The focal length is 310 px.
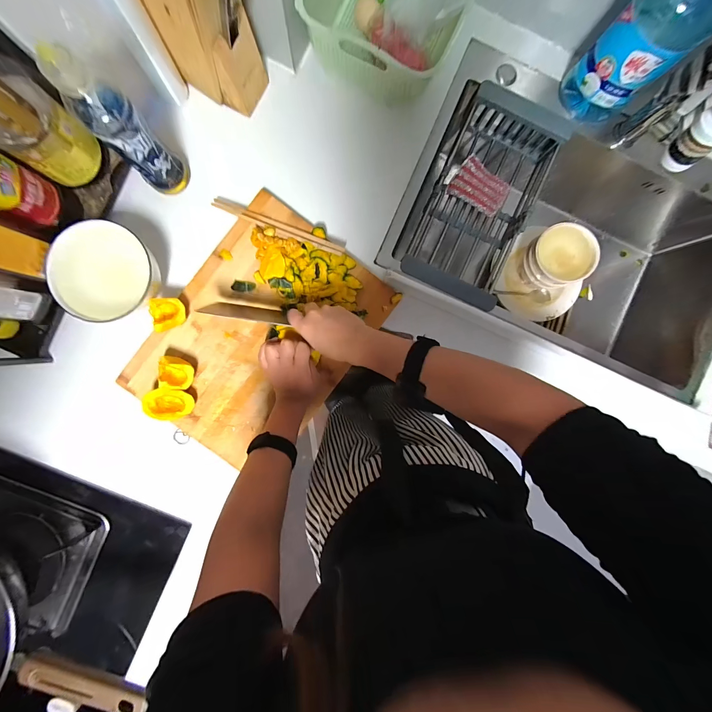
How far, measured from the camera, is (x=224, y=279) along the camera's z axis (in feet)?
1.716

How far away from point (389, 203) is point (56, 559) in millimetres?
909

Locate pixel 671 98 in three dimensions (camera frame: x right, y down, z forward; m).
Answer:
(0.494, -0.402, 0.479)

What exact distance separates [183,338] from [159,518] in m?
0.312

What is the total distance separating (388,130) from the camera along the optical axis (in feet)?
1.941

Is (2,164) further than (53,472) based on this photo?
No

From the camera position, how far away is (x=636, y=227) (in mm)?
773

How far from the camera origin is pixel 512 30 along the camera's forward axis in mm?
551

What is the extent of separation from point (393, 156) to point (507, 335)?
422 mm

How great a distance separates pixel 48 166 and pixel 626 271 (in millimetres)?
1178

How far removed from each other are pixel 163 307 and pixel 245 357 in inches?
6.09

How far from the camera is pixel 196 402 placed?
528 mm

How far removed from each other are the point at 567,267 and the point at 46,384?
1152 mm

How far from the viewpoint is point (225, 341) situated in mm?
524

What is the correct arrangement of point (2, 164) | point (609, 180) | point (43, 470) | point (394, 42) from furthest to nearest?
point (609, 180), point (43, 470), point (394, 42), point (2, 164)

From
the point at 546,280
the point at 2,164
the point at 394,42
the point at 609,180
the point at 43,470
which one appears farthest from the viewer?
the point at 609,180

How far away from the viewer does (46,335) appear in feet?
1.693

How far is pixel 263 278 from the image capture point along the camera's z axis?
52.5 cm

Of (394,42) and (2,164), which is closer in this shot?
(2,164)

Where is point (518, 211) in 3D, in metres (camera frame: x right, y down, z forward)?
(0.334, -0.298, 0.630)

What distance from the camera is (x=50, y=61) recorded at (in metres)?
0.314

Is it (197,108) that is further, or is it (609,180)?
(609,180)

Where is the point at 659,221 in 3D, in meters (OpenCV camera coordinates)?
(0.733, -0.324, 0.739)
